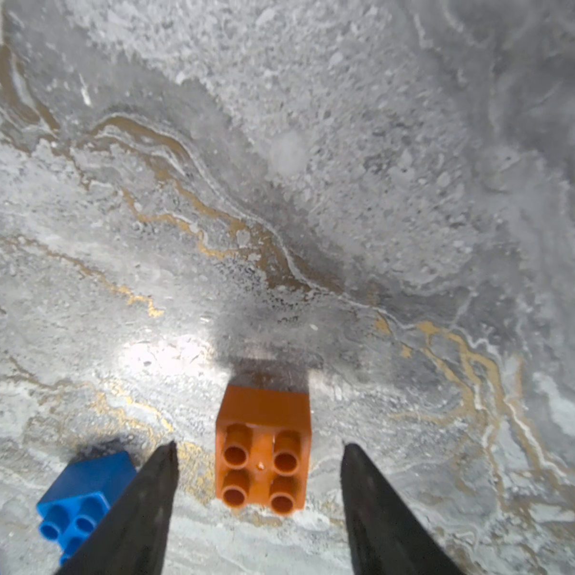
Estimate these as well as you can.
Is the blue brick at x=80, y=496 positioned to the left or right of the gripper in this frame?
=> left
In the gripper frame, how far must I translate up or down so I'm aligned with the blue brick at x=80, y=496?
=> down: 3.7 cm
